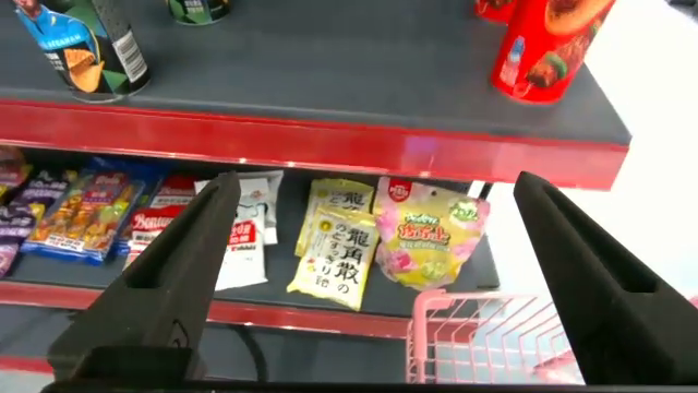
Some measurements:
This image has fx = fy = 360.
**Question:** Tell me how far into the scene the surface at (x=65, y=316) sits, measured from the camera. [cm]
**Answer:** Around 96.7 cm

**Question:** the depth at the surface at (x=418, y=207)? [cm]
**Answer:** Around 55.0 cm

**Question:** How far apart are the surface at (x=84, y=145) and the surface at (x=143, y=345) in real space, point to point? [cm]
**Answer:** Around 32.3 cm

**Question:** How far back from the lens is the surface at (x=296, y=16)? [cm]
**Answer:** Around 41.1 cm

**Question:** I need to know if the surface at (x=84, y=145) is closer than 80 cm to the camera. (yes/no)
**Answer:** Yes

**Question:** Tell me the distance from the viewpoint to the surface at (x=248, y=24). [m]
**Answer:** Around 0.395 m

